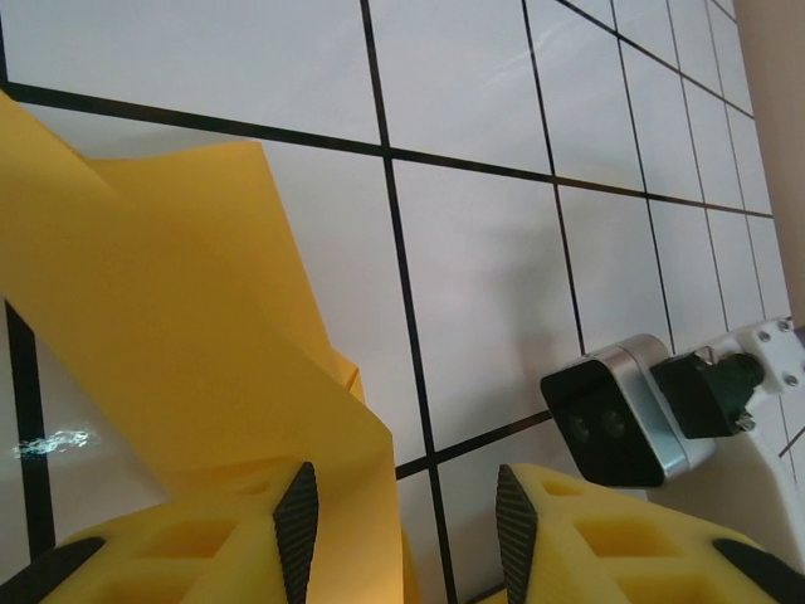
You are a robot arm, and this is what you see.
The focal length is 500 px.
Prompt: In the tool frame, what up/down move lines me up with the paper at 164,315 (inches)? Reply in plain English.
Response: The gripper's vertical error to the paper at 164,315, expressed in its own frame, is 0.9 inches up.

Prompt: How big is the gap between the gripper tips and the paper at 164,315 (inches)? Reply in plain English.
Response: The separation between the fingertips and the paper at 164,315 measures 2.4 inches.

